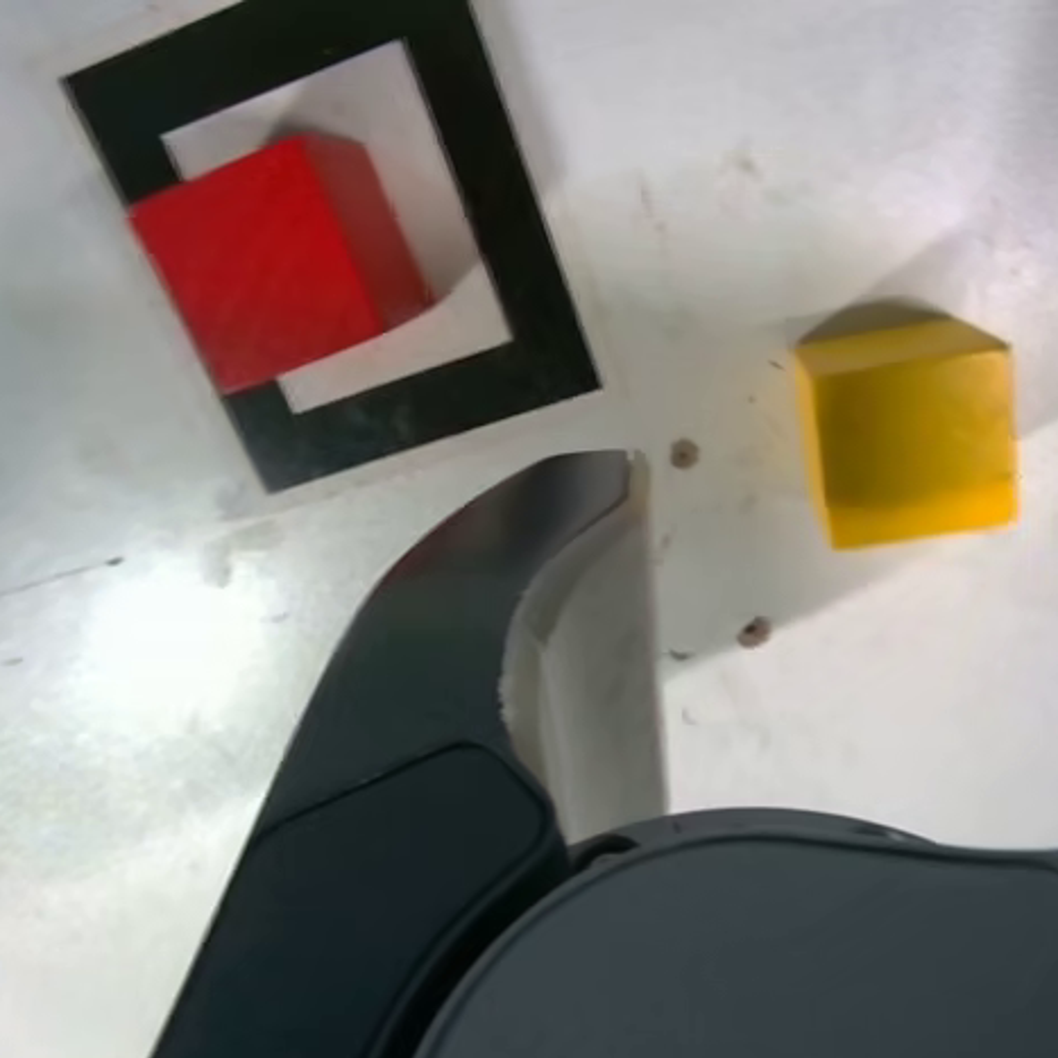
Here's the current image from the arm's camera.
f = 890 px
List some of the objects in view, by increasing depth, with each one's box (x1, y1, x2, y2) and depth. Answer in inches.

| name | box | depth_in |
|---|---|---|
| red cube | [131, 134, 433, 394] | 6.9 |
| yellow cube | [795, 317, 1017, 548] | 7.1 |
| black square frame | [63, 0, 600, 492] | 8.0 |

